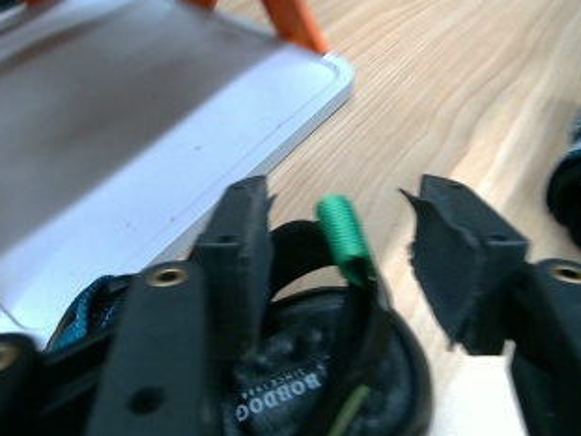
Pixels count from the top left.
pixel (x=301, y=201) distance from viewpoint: 22 centimeters
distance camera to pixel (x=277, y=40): 29 centimeters
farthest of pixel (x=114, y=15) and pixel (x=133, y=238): pixel (x=114, y=15)
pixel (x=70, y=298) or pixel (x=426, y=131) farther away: pixel (x=426, y=131)
